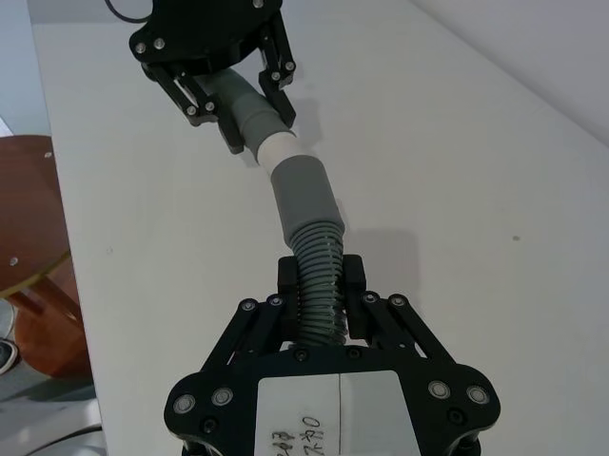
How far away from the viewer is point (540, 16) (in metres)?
0.344

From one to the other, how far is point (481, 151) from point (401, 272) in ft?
0.462

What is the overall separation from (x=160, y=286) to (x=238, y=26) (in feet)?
0.614

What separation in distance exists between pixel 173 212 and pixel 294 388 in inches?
9.46

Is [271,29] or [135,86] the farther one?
[135,86]

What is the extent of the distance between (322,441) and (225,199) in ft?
0.808

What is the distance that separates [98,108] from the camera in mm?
392

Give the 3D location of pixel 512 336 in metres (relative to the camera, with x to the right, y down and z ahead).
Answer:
(0.134, 0.071, 0.241)

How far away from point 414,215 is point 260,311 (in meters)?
0.184

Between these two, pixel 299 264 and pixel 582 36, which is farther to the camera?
pixel 582 36

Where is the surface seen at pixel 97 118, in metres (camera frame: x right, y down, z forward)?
(-0.216, -0.114, 0.384)

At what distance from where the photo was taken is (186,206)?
1.038 feet

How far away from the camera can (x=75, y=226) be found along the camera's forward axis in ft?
1.027

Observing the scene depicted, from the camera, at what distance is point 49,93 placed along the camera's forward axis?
41.1 cm

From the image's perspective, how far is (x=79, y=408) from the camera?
33.3 cm

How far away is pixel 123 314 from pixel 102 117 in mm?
226

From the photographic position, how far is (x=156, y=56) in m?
0.187

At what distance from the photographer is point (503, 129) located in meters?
0.336

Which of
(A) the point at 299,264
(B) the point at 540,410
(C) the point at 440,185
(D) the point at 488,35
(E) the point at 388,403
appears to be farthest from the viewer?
(D) the point at 488,35

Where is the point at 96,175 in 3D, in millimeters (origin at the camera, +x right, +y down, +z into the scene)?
(-193, -49, 342)

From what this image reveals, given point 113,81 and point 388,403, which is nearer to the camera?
point 388,403

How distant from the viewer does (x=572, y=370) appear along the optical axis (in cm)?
22.8

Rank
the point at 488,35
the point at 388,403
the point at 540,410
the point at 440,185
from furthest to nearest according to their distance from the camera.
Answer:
the point at 488,35 → the point at 440,185 → the point at 540,410 → the point at 388,403
